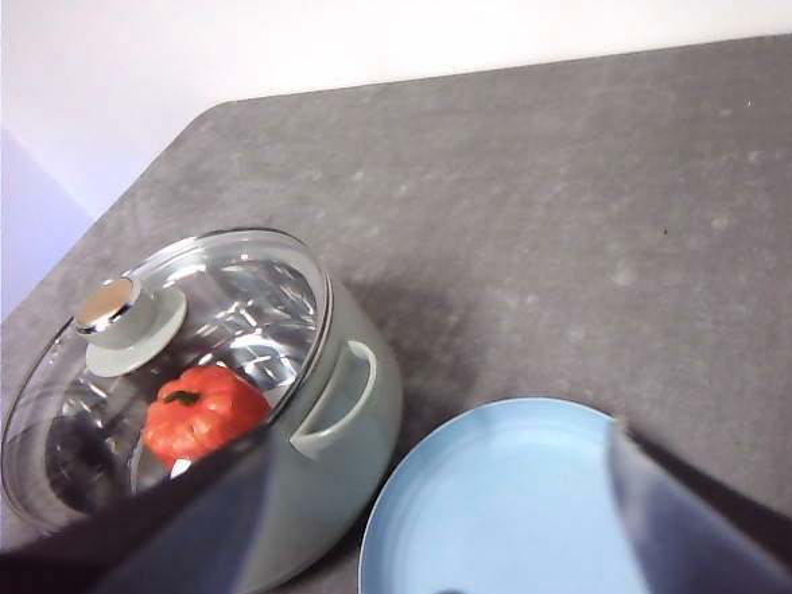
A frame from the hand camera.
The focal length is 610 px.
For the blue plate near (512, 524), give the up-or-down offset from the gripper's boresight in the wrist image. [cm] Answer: down: 18.8 cm
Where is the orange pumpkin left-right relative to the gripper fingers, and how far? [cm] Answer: left: 15.6 cm
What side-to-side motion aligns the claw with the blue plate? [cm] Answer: right: 4.5 cm
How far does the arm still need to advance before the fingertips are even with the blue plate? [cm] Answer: 19.8 cm
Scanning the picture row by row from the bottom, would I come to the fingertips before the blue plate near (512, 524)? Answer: no
